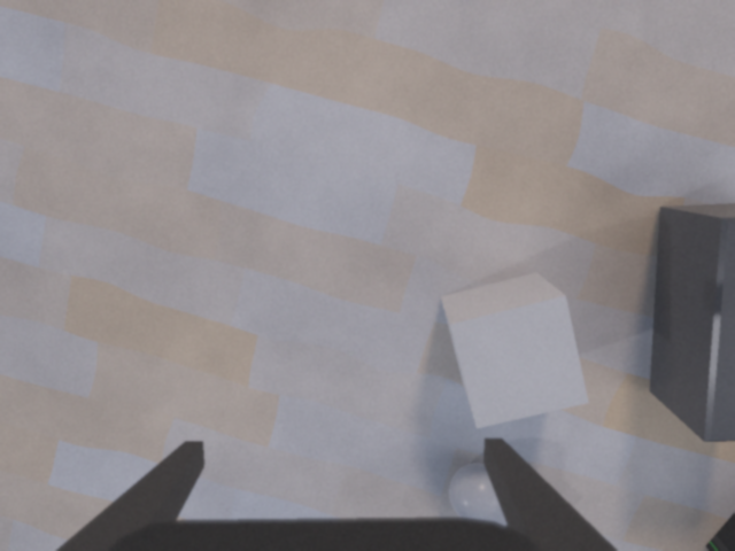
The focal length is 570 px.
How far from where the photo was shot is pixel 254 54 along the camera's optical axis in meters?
0.213

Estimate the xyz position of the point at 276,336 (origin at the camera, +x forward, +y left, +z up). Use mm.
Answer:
(235, 38, -25)

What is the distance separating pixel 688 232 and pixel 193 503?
0.228 metres

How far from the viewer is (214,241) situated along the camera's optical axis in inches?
8.97

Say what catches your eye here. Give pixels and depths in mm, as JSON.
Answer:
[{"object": "bulb", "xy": [474, 495], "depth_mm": 221}, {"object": "block", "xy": [696, 318], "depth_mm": 192}, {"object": "cube", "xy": [515, 349], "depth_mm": 191}]

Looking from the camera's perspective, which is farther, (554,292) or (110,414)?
(110,414)

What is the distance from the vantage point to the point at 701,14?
20.3cm

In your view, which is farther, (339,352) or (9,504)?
(9,504)

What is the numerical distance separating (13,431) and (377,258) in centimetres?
17.8

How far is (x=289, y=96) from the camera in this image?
0.215 meters

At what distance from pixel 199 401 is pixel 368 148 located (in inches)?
5.01

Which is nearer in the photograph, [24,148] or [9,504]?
[24,148]

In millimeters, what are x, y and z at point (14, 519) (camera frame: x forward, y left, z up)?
(258, 161, -111)

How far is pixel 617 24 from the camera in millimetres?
205

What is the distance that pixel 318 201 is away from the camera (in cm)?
22.3

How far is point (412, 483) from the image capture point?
0.805 ft

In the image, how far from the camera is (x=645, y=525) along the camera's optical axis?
244 millimetres

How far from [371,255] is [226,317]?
65 mm
